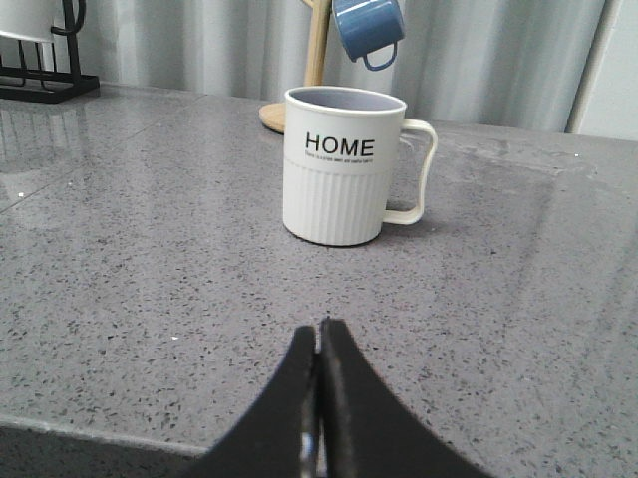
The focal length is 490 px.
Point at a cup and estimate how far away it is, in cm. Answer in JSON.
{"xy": [344, 164], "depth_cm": 31.5}
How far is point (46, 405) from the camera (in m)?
0.198
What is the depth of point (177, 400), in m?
0.206
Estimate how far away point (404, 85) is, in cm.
75.0
